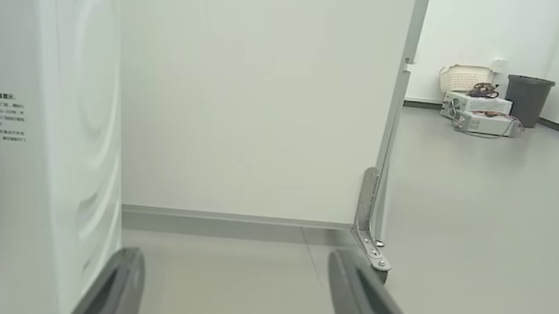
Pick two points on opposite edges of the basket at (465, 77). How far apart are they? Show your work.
Actual size ≈ 31.4 cm
Edge pixels: (440, 81), (491, 74)
Size in pixels = √((491 - 440)² + (81 - 74)²) = 51 px
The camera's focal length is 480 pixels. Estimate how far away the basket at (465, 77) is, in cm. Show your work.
Depth = focal length × actual size / size in pixels = 480 × 31.4 / 51 = 295.5 cm
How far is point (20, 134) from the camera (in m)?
0.430
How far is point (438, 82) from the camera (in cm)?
307.3
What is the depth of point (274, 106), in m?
1.025
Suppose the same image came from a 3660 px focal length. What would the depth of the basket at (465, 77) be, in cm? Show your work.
Depth = focal length × actual size / size in pixels = 3660 × 31.4 / 51 = 2253.4 cm
